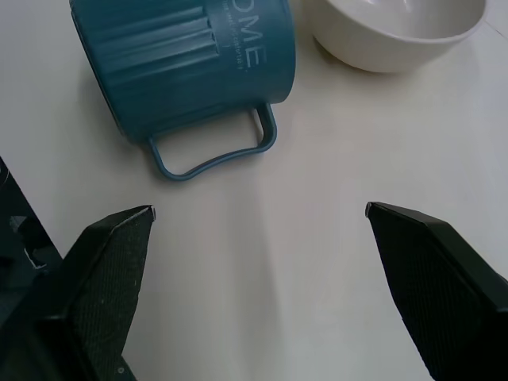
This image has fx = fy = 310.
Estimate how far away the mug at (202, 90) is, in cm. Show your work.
Actual size ~ 9.8 cm
Endpoints: (101, 90), (290, 90)
Size in the image = 290 - 101 = 189 px
Depth = focal length * actual size / size in the image = 310 * 9.8 / 189 = 16.1 cm
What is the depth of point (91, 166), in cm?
19.4
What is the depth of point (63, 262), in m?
0.065
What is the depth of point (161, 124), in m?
0.164
